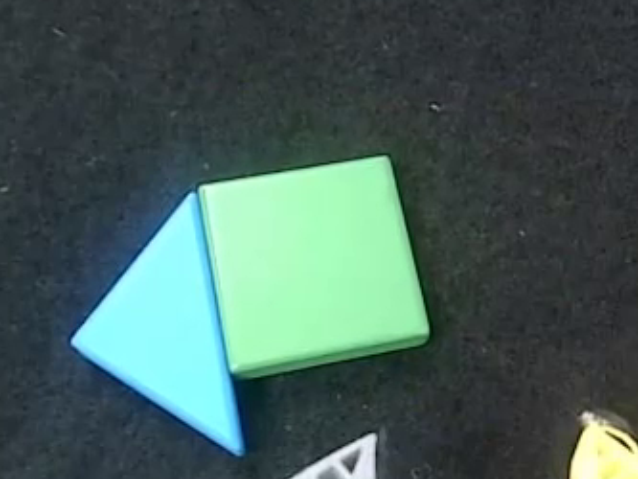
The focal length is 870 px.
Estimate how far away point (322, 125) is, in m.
0.169
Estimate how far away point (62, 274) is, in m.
0.156
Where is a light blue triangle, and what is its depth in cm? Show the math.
Location: (165, 336)
Edges: (78, 349), (219, 323)
Size in pixels = √((219 − 78)² + (349 − 323)²) = 143 px
Real size ≈ 2.3 cm
Distance = focal length × real size ÷ size in pixels = 870 × 2.3 ÷ 143 = 14.0 cm
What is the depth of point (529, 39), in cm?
17.8
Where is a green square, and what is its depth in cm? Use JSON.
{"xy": [311, 263], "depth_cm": 15.3}
